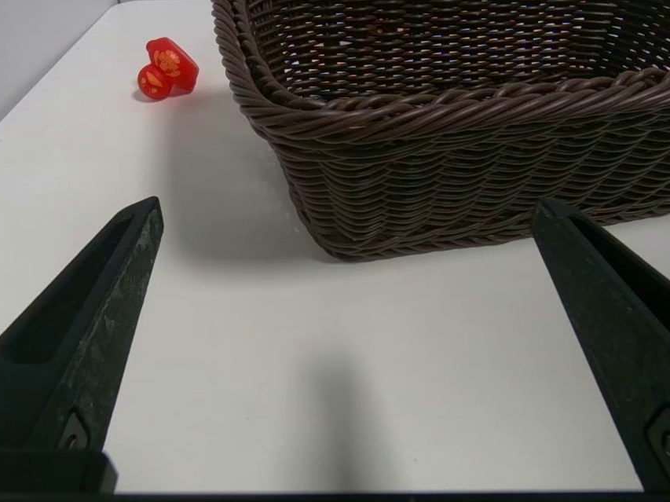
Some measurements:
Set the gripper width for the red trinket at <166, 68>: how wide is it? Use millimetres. 47mm
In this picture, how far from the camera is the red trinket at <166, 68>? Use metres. 0.460m
